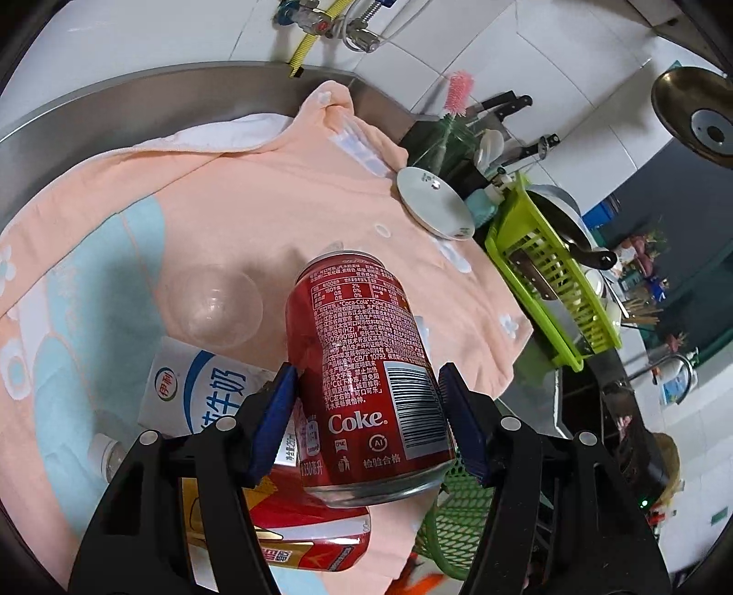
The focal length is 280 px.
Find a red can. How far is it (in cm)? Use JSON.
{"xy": [375, 440], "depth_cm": 8.3}
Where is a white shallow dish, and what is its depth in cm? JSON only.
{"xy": [431, 201], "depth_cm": 52.8}
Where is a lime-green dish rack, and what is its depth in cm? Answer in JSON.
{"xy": [520, 226], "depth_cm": 43.7}
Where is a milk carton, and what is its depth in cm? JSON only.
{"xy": [194, 387], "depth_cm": 14.5}
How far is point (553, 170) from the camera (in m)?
0.576
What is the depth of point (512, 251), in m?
0.463
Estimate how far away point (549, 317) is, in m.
0.486
